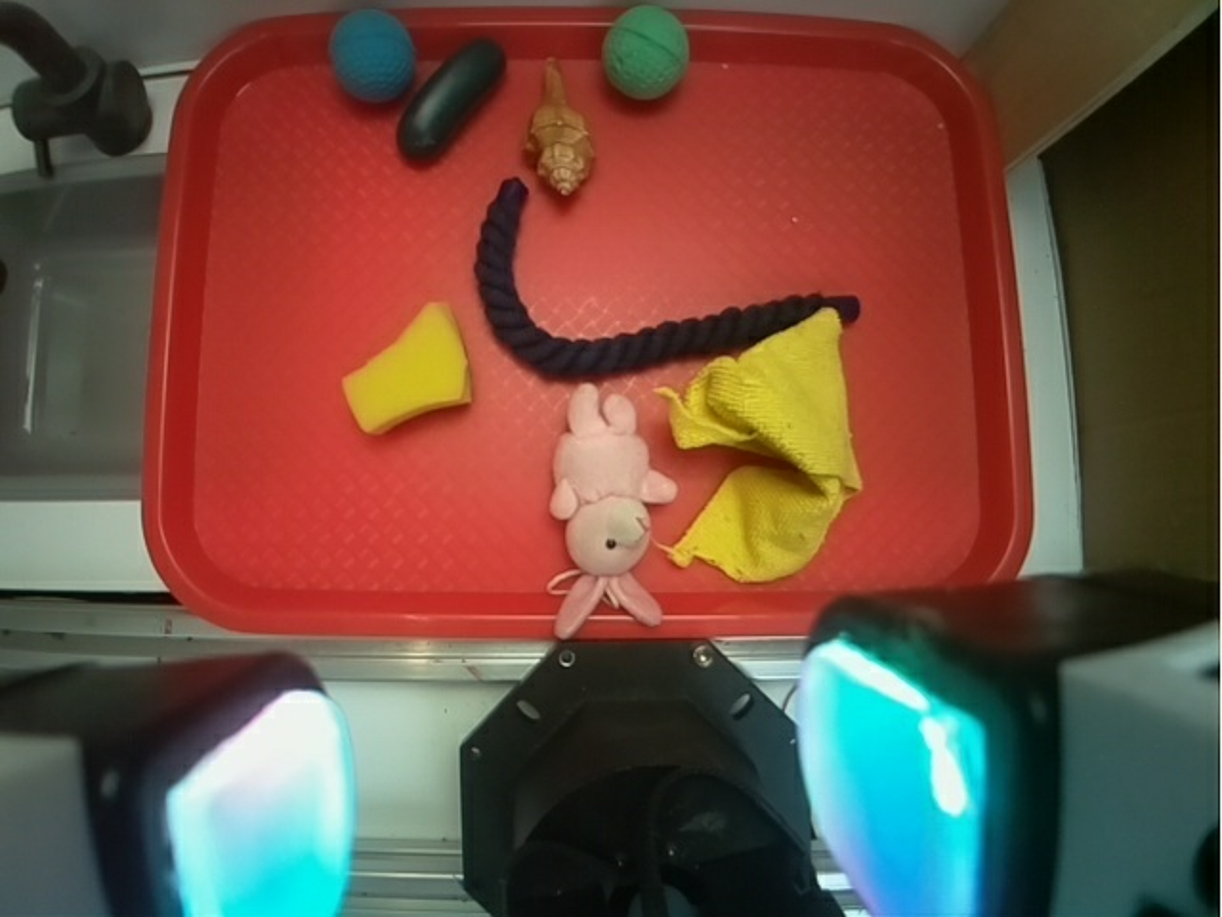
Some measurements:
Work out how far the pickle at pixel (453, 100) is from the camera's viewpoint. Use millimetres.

Close to 287 mm.

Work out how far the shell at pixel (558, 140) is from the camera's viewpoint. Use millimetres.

Close to 277 mm.

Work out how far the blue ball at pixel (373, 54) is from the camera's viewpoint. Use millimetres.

Close to 273 mm.

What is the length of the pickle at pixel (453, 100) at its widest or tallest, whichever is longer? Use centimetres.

My estimate is 7.0 cm.

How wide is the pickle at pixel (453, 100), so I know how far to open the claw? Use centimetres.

2.6 cm wide.

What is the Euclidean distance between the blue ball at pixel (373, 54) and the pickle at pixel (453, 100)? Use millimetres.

They're about 40 mm apart.

